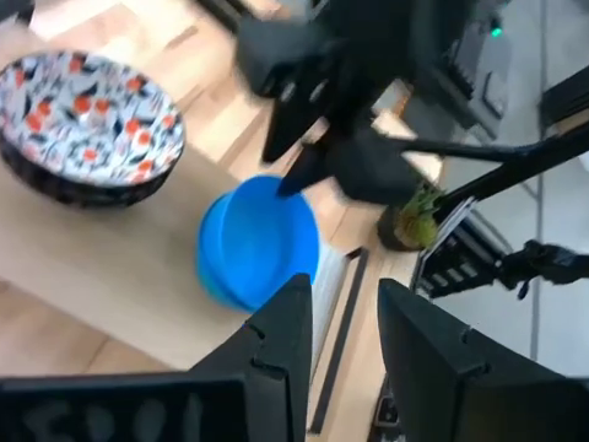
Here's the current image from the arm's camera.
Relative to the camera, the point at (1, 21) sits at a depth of 34.2 cm.
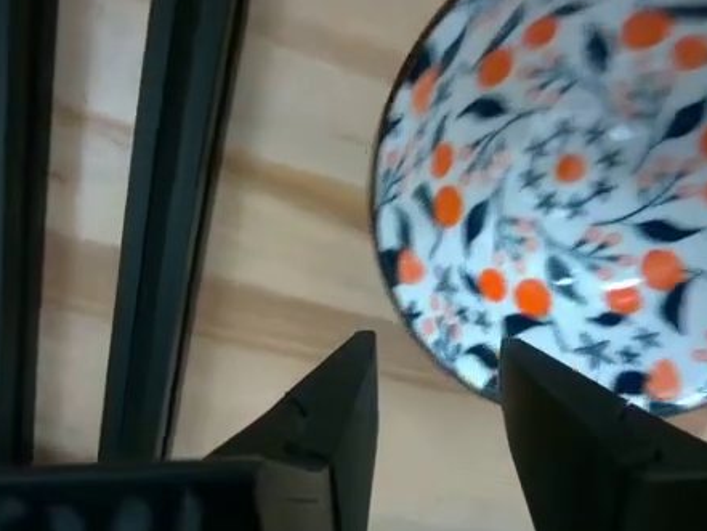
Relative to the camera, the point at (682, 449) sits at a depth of 5.9 cm.
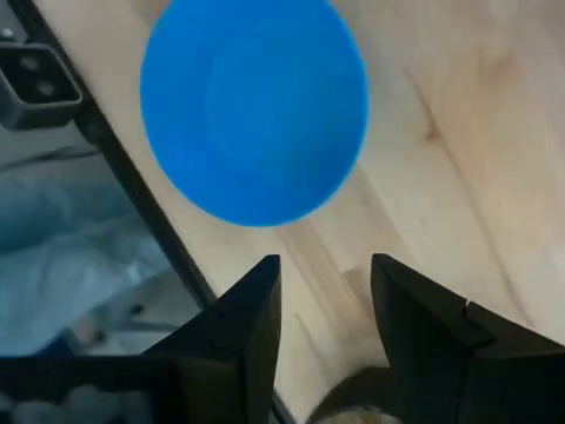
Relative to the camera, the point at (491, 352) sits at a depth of 5.7 cm.
